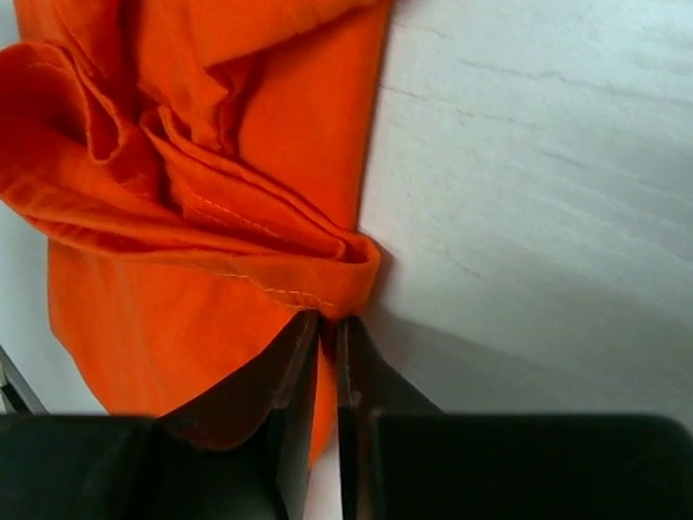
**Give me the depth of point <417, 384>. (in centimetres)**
Approx. 14.9 centimetres.

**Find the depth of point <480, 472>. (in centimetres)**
Approx. 3.3 centimetres.

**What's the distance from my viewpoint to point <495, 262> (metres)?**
Approx. 0.121 metres.

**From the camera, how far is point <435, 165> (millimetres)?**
Approx. 124 millimetres.

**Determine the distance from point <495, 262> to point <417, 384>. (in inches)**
Approx. 1.8 inches.

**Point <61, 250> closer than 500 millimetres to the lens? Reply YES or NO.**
YES.

